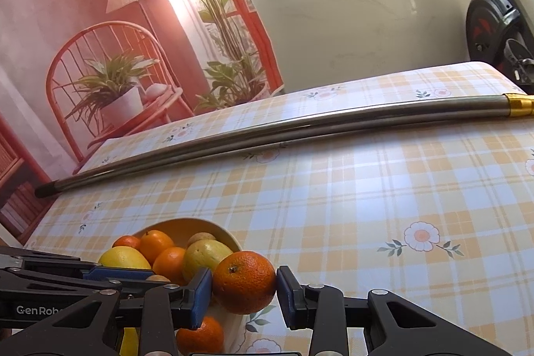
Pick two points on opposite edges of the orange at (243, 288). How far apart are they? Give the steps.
Physical size: about 3.0 cm
Opposite edges: (243, 251), (243, 314)
Size in the image = 314 - 251 = 63 px
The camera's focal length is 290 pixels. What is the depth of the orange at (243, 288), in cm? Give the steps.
Distance from the camera = focal length * physical size / size in the image = 290 * 3.0 / 63 = 13.8 cm
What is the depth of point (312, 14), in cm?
110.7
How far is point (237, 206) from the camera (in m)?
0.321
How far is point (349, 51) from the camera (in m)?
1.195
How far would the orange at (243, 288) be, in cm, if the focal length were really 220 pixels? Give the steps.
Distance from the camera = focal length * physical size / size in the image = 220 * 3.0 / 63 = 10.5 cm
